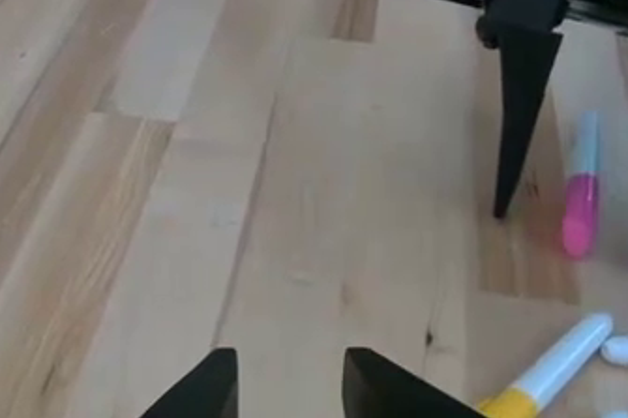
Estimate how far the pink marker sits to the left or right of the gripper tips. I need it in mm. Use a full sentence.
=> The left/right displacement of the pink marker relative to the tool tip is 125 millimeters to the right.
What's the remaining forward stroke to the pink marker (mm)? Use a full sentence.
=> In the pointing direction, the distance still to close between the jaws and the pink marker is 137 millimeters.
